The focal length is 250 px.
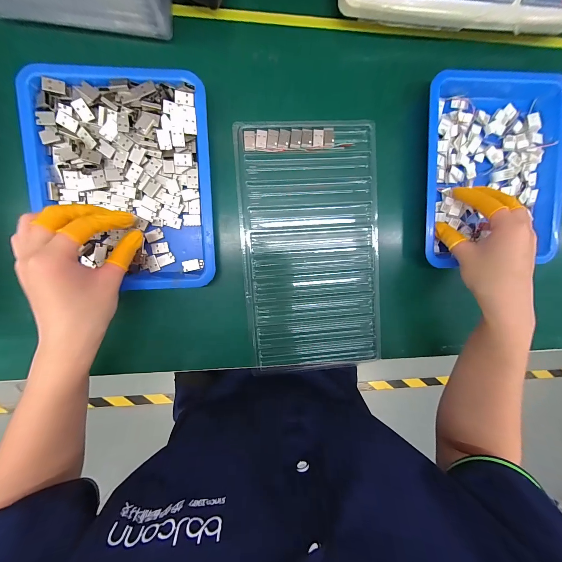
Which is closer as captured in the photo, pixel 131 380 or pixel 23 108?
pixel 23 108

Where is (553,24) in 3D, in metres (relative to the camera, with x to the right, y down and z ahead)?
(0.302, -0.284, 0.278)

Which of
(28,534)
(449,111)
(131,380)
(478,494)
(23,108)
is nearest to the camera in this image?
(28,534)

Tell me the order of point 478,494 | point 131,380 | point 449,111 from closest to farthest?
point 478,494, point 449,111, point 131,380

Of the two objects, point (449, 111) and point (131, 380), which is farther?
point (131, 380)

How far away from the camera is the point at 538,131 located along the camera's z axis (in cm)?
30.8

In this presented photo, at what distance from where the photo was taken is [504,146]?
1.014 ft

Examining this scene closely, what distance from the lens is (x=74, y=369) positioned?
0.214 meters

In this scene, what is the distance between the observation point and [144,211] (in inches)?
10.68

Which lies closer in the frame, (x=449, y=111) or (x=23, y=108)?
(x=23, y=108)

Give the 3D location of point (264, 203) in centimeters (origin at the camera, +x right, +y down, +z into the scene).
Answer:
(-1.9, -9.0, 29.1)

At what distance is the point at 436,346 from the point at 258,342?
0.806ft

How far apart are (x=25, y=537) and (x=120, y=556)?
8.6 centimetres

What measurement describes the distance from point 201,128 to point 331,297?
0.238 metres

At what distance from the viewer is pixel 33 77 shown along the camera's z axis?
0.770 ft

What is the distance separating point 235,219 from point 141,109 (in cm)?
13.7

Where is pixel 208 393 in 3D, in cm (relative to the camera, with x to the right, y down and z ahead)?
(-10.2, 15.8, 35.1)

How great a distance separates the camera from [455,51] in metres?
0.302

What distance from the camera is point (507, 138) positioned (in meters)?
0.308

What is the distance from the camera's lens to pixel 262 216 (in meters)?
0.293

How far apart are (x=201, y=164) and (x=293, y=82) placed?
0.151 meters

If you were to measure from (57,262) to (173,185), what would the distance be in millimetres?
133

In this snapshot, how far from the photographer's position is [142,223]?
0.273 m
